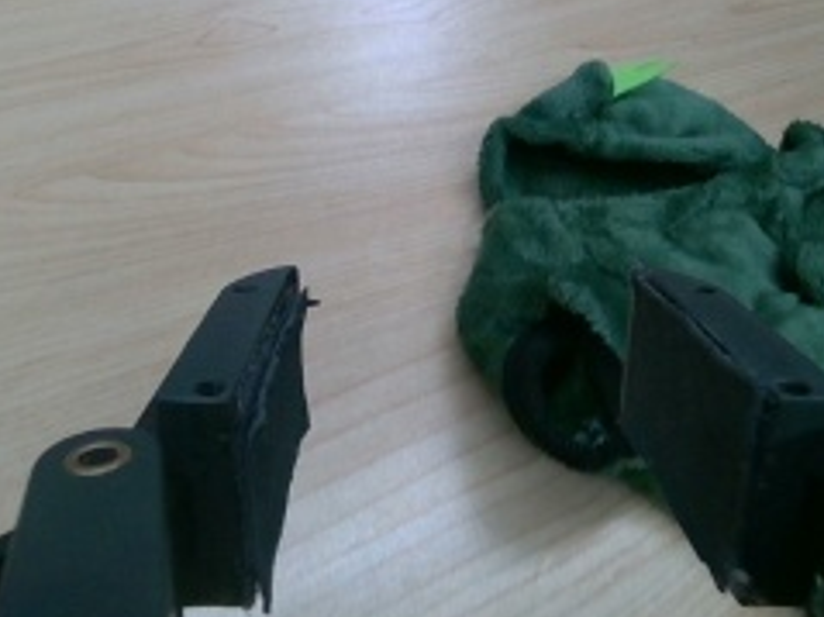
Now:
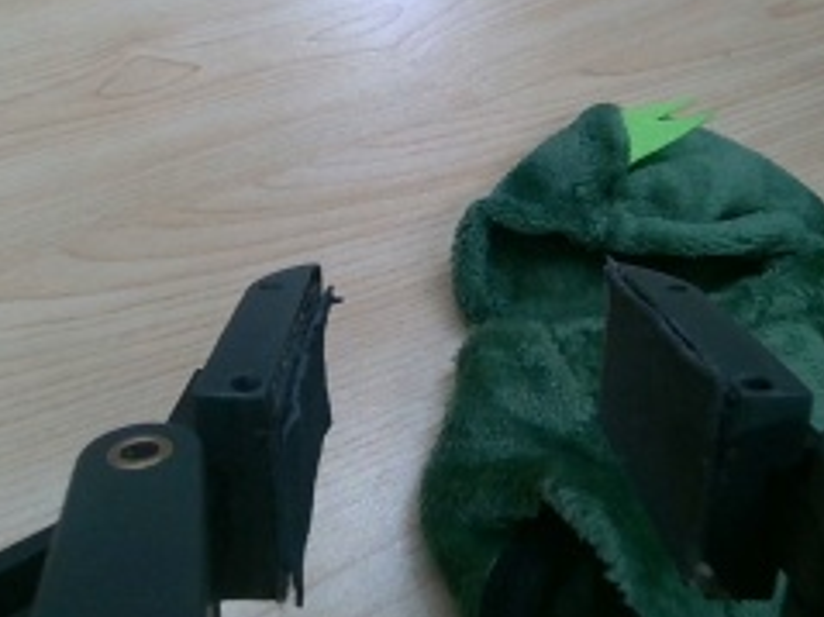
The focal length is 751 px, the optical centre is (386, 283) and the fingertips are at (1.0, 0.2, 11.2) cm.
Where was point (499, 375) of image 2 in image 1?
[515, 232]
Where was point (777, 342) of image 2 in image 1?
[722, 221]
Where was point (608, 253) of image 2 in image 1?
[598, 160]
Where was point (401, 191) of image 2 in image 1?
[437, 123]
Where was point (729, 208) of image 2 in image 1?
[689, 129]
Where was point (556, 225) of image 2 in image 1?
[558, 136]
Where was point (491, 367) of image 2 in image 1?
[509, 227]
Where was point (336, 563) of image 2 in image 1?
[375, 370]
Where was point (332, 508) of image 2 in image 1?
[372, 335]
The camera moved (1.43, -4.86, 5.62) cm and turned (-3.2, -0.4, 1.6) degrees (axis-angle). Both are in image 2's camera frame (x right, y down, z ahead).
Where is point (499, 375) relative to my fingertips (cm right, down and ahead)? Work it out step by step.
In image 1: (515, 232)
Lens distortion: small
Corrected for the turn = (515, 232) rotated by (3.2, 0.4, -1.6) degrees = (519, 186)
Parallax in y = 186 - 375 = -189 px
Pixels from centre = 186 - 283 = -97 px
Depth = (focal length × move down - pixels from centre × move ahead) / parallax = (751 × (-4.86) - (-97) × 5.62) / (-189) = (-3649.86 - (-545.14)) / (-189) = -3104.72 / (-189) = 16.4 cm
Right of the camera = (x - centre x) × depth / focal length = (499 - 386) × 16.4 / 751 = 2.5 cm
Down from the camera = (y - centre y) × depth / focal length = (375 - 283) × 16.4 / 751 = 2.0 cm
From the fingertips = (right, down, depth) - fingertips = (2.5, 2.0, 16.4) - (1.0, 0.2, 11.2) = (1.5, 1.8, 5.2) cm
Between the fingers? no
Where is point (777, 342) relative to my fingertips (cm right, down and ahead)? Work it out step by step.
In image 1: (722, 221)
Lens distortion: small
Corrected for the turn = (722, 221) rotated by (3.2, 0.4, -1.6) degrees = (728, 169)
Parallax in y = 169 - 342 = -173 px
Pixels from centre = 169 - 283 = -114 px
Depth = (focal length × move down - pixels from centre × move ahead) / parallax = (751 × (-4.86) - (-114) × 5.62) / (-173) = (-3649.86 - (-640.68)) / (-173) = -3009.18 / (-173) = 17.4 cm
Right of the camera = (x - centre x) × depth / focal length = (777 - 386) × 17.4 / 751 = 9.1 cm
Down from the camera = (y - centre y) × depth / focal length = (342 - 283) × 17.4 / 751 = 1.4 cm
From the fingertips = (right, down, depth) - fingertips = (9.1, 1.4, 17.4) - (1.0, 0.2, 11.2) = (8.1, 1.2, 6.2) cm
Between the fingers? no
